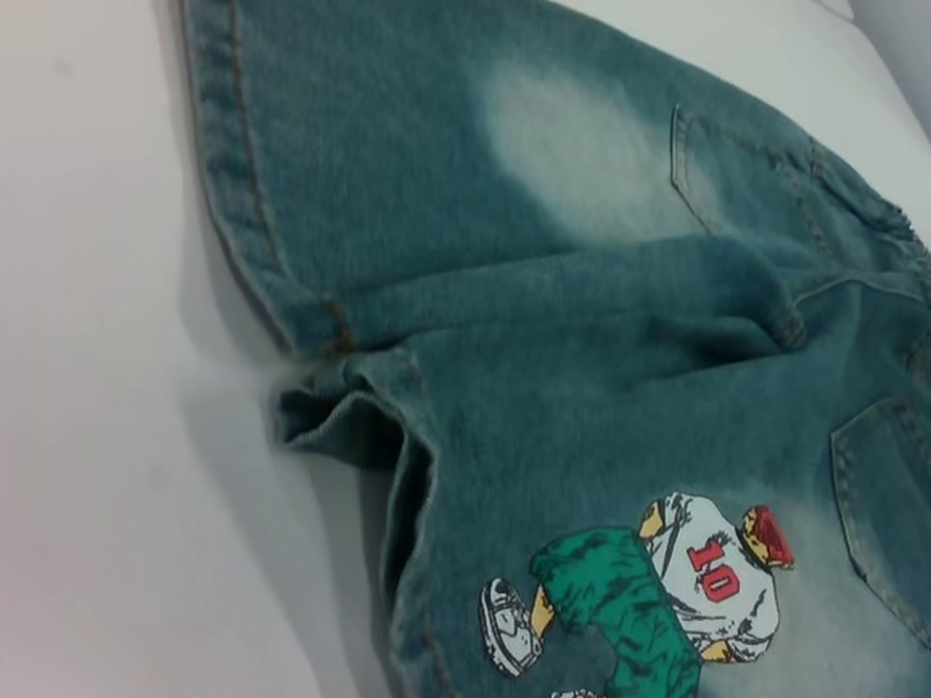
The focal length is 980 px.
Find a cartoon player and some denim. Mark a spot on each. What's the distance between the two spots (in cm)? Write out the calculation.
Cartoon player: at (677, 591), depth: about 30.7 cm
Denim: at (584, 288), depth: about 30.8 cm
Gap across the image: about 9.9 cm
Depth gap = 30.8 - 30.7 = 0.1 cm
Total distance = sqrt(gap across the image^2 + depth gap^2) = sqrt(9.9^2 + 0.1^2) = 9.9 cm
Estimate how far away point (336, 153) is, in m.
0.295
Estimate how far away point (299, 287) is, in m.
0.252
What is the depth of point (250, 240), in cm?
25.1
